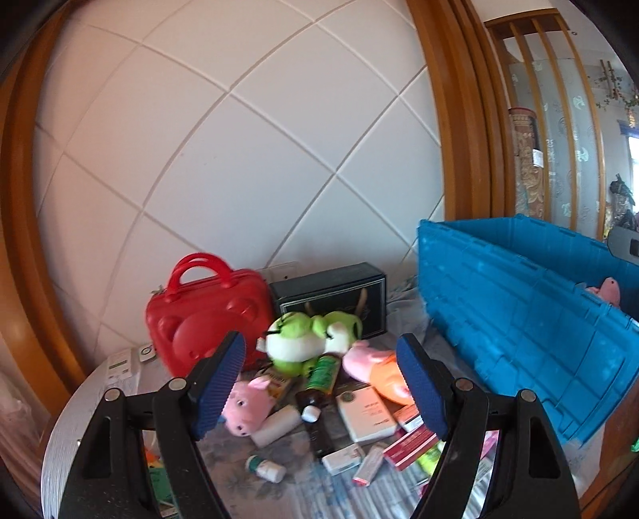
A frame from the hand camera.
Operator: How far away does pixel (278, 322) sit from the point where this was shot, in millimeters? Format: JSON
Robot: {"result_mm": 469}
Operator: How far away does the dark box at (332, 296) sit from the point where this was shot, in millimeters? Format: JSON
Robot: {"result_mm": 556}
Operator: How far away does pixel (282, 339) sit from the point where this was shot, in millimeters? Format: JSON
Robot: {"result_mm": 458}
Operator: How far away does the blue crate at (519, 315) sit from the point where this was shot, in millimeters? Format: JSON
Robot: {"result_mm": 257}
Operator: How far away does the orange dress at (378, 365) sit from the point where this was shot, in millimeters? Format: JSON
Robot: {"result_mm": 405}
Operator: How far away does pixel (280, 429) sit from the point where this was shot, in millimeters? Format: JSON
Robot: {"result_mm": 370}
